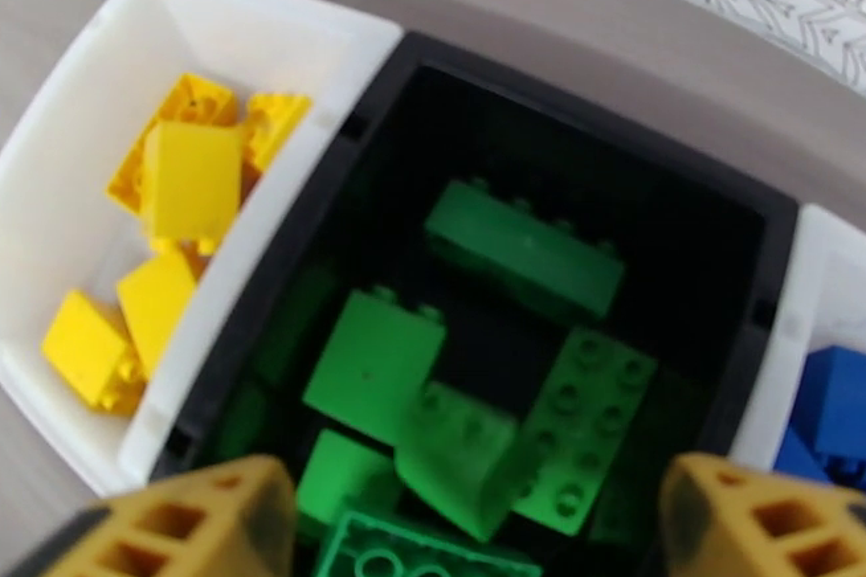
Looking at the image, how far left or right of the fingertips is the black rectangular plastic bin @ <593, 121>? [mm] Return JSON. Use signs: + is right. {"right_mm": 26}
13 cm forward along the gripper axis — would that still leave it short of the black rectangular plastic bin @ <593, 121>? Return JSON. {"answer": false}
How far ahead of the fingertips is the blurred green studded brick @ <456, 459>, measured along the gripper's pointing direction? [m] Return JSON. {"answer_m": 0.043}
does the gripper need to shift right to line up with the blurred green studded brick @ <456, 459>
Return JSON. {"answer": false}
